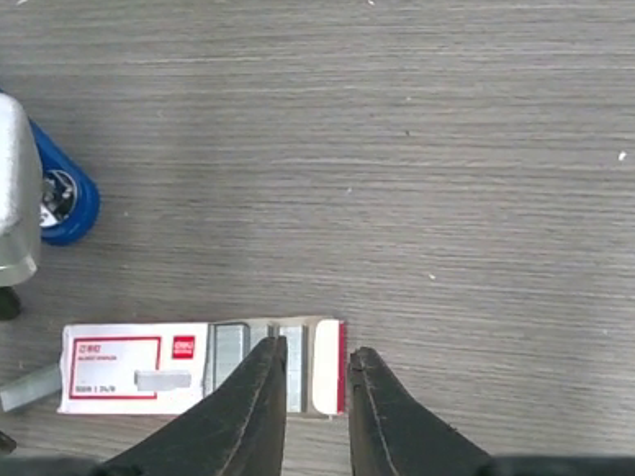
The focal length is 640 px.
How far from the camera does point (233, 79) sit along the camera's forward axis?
31.2cm

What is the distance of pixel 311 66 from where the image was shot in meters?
0.304

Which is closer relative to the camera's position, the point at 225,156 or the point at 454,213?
the point at 454,213

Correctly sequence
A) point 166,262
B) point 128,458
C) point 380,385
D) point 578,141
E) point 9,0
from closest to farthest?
point 128,458 < point 380,385 < point 578,141 < point 166,262 < point 9,0

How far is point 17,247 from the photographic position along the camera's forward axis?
0.147m

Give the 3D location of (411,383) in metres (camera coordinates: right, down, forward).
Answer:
(0.038, 0.058, 0.252)

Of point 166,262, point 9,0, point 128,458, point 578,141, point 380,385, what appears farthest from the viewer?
point 9,0

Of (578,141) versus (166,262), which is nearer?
(578,141)

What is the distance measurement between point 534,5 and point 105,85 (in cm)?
20.7

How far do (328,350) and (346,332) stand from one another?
1.1 cm

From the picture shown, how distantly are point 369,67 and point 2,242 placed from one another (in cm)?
19.7

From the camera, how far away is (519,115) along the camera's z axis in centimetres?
27.5

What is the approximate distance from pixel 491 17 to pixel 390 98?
0.191ft

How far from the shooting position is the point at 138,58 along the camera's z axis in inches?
12.90

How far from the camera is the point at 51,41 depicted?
1.127 feet

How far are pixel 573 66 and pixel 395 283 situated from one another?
120 mm

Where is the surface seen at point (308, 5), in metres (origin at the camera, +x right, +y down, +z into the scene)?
(-0.004, -0.111, 0.314)

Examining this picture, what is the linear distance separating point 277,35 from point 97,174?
10.9cm

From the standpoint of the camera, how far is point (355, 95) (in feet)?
0.967

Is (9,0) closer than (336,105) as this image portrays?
No

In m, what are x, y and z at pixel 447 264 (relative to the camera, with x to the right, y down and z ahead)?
(0.053, 0.011, 0.263)

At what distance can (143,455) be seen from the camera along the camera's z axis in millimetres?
80

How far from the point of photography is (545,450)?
234mm
